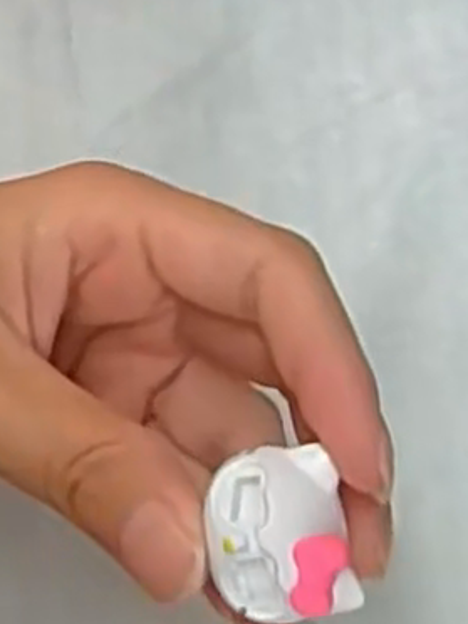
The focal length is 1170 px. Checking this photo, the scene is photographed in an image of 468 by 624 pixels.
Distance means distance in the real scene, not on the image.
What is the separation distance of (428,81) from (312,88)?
0.092 feet

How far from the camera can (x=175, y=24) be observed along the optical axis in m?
0.28

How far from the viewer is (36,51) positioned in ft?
0.93

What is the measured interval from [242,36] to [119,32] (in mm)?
30

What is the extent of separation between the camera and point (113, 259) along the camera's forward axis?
0.19m

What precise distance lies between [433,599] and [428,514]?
18mm

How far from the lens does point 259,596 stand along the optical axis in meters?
0.17

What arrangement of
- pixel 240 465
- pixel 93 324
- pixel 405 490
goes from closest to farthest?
pixel 240 465 → pixel 93 324 → pixel 405 490

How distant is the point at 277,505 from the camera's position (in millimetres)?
170

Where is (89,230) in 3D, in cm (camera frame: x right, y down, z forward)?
(-2.3, -1.3, 19.0)

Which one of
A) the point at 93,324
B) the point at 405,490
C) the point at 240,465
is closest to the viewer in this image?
the point at 240,465

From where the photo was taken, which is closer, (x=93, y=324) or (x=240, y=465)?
(x=240, y=465)

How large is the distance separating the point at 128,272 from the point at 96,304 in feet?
0.04

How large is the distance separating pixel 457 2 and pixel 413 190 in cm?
4.9

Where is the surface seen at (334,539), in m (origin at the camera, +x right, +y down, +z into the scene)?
(0.015, 0.033, 0.169)

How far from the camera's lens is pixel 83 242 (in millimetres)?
191

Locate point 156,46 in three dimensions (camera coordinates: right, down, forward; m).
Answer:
(-0.019, -0.064, 0.279)

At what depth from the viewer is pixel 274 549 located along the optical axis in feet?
0.55

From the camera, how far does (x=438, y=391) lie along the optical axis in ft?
0.87

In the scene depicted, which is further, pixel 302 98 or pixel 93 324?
pixel 302 98

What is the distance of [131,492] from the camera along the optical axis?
0.18 metres

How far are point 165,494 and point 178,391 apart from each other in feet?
0.13
